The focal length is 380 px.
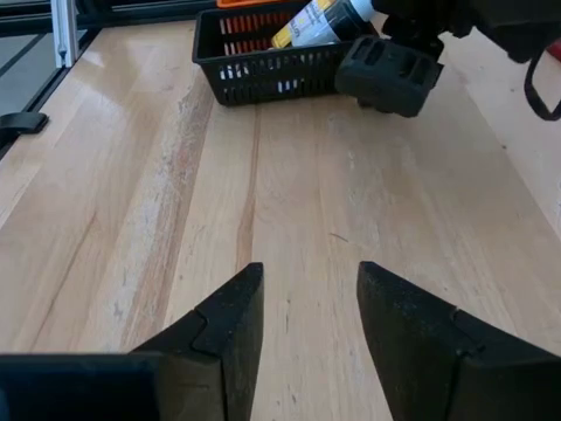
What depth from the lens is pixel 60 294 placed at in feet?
0.765

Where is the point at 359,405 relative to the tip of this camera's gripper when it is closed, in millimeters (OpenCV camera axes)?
(29, 73, 69)

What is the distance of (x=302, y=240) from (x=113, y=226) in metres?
0.136

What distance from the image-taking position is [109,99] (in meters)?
0.394

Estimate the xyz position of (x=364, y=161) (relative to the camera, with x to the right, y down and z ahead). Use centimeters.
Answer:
(6.4, -3.7, 29.5)

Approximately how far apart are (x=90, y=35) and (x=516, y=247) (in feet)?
1.855

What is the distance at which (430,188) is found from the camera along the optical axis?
270 mm

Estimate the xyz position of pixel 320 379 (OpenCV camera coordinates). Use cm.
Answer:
(2.0, 8.4, 18.8)

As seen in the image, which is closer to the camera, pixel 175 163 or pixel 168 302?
pixel 168 302

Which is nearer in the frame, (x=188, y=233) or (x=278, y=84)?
(x=188, y=233)

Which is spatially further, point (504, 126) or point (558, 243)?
point (504, 126)

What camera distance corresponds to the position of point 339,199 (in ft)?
0.886

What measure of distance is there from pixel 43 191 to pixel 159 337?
297 mm

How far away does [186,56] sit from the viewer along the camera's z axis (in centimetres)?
44.8

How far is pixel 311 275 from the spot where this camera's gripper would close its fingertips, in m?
0.122

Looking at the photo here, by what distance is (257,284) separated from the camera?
0.089 meters

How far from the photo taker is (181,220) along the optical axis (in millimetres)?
269

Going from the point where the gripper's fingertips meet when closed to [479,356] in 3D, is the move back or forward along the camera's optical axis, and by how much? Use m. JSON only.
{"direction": "back", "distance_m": 0.052}

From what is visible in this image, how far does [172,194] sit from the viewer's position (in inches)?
11.33

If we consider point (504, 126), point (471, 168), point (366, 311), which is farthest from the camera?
point (504, 126)

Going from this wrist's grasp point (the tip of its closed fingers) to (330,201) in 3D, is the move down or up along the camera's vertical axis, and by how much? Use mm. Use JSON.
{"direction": "up", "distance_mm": 25}

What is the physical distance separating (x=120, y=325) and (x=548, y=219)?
0.891ft

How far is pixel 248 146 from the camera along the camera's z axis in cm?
32.0

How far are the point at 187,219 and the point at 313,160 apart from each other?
4.24 inches

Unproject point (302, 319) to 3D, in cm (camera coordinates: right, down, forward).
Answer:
(1.2, 6.1, 21.0)

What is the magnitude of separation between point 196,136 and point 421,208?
19.7 centimetres

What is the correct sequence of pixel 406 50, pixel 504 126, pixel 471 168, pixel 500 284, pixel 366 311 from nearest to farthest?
1. pixel 366 311
2. pixel 500 284
3. pixel 406 50
4. pixel 471 168
5. pixel 504 126
